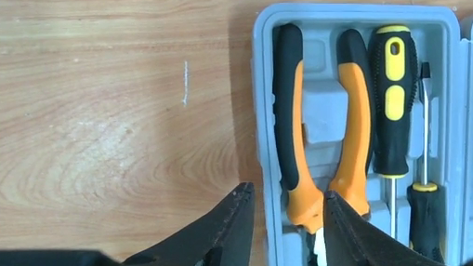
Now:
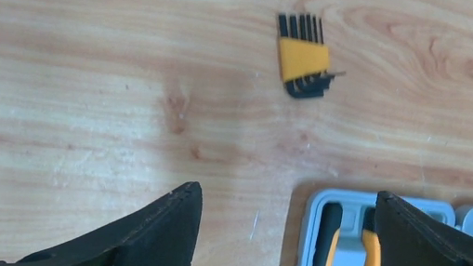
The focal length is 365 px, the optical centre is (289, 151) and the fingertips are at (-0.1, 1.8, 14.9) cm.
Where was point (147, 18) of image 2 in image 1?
out of view
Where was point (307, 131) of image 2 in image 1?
out of view
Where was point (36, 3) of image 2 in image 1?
out of view
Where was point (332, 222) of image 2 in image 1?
[290, 53]
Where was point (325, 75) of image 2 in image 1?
out of view
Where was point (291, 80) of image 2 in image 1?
out of view
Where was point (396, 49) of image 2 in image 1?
out of view
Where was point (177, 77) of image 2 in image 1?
out of view
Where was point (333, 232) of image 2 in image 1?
[293, 66]
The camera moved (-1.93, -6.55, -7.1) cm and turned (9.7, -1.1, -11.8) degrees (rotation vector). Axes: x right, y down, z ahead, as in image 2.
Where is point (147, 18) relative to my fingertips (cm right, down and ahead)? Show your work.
Same point in image 1: out of view, so can't triangulate
Estimated depth ≈ 23.2 cm
Right of the camera ≈ -9.1 cm
Down from the camera ≈ -8.6 cm
Offset = (right, down, depth) − fingertips = (-9.1, -8.6, 23.2) − (-0.1, 1.8, 14.9) = (-9.0, -10.4, 8.3) cm
Between the fingers? no
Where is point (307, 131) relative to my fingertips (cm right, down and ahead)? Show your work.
Same point in image 1: out of view, so can't triangulate
Estimated depth ≈ 26.7 cm
Right of the camera = (x − centre x) × depth / focal length = (307 − 289) × 26.7 / 365 = 1.3 cm
Down from the camera = (y − centre y) × depth / focal length = (131 − 151) × 26.7 / 365 = -1.5 cm
Offset = (right, down, depth) − fingertips = (1.3, -1.5, 26.7) − (-0.1, 1.8, 14.9) = (1.4, -3.3, 11.8) cm
Between the fingers? no
